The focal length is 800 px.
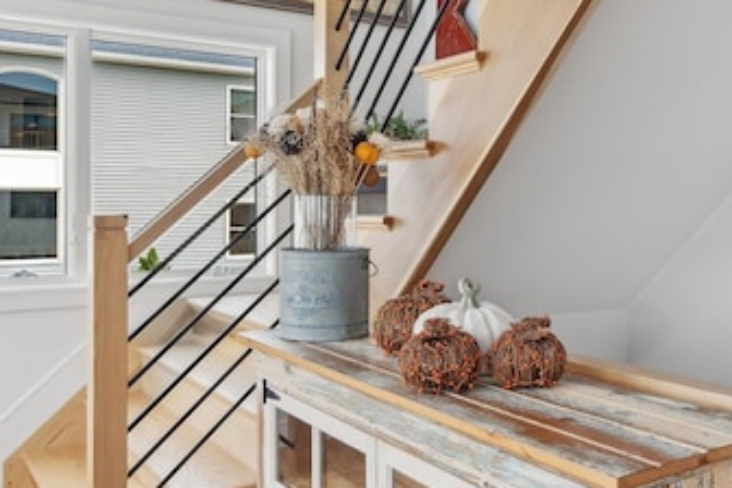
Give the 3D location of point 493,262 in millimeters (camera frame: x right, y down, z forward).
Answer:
(351, 51, 2158)

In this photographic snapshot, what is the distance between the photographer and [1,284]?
140 inches

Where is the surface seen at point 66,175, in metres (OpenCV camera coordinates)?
(-1.26, -0.30, 3.64)

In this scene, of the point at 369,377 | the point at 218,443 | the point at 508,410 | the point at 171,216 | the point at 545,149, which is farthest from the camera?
the point at 218,443

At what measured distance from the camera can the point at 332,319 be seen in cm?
184

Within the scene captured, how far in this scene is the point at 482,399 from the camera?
1.31 metres

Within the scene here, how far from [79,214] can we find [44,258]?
0.78 ft

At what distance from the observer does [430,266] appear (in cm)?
197

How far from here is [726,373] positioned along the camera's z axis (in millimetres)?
2435

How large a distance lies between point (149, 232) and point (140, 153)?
1.78 m

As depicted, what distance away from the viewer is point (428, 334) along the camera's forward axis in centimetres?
140

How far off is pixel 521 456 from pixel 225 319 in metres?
2.66

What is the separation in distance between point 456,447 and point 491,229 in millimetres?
861

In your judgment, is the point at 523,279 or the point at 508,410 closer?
the point at 508,410

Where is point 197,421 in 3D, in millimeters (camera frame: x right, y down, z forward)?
(-571, 614, 2954)

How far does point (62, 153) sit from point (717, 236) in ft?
8.95

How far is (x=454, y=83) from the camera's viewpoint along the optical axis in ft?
5.84

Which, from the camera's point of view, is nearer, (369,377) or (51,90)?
(369,377)

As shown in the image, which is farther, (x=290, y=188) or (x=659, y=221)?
(x=659, y=221)

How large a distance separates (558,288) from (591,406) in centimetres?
123

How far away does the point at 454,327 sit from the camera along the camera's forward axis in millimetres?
1428

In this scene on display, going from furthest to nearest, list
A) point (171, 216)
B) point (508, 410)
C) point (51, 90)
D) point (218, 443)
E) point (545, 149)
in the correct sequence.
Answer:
1. point (51, 90)
2. point (218, 443)
3. point (171, 216)
4. point (545, 149)
5. point (508, 410)

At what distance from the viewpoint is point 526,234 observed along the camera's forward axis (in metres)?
2.09
